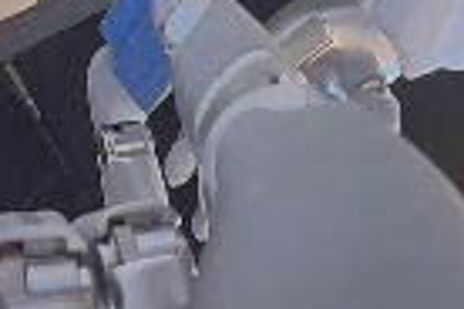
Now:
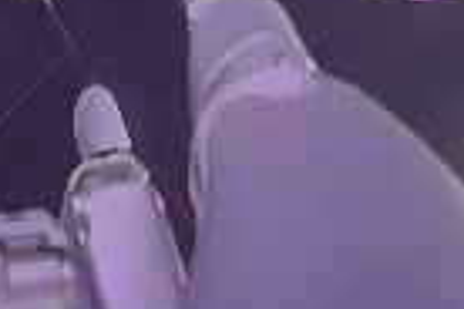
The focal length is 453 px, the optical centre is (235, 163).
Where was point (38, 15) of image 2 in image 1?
[25, 129]
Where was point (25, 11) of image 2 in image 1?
[11, 126]
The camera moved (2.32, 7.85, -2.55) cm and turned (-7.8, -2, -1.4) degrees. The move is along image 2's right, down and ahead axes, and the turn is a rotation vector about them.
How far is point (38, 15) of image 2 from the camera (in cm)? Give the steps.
Same point in image 1: (25, 129)
Lens distortion: too large to triangulate
Estimated depth ≈ 102.8 cm
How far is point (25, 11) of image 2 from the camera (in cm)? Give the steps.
Same point in image 1: (11, 126)
Lens distortion: too large to triangulate
Estimated depth ≈ 99.3 cm
